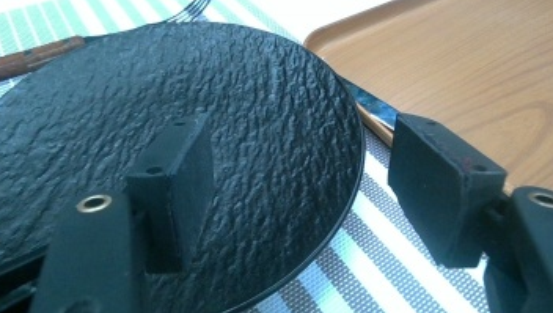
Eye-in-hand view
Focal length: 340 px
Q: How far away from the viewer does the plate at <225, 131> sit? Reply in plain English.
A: About 18.7 centimeters.
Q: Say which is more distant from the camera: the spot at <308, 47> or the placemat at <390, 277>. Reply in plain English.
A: The spot at <308, 47> is deeper.
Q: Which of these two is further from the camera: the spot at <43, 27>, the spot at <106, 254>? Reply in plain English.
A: I'd go with the spot at <43, 27>.
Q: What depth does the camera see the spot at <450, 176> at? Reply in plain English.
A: Looks like 8.0 centimeters.
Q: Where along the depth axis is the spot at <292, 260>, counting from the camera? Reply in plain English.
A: 14.2 centimeters from the camera.
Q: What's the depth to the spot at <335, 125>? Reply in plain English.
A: Around 18.4 centimeters.
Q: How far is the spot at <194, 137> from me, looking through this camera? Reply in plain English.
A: About 9.5 centimeters from the camera.
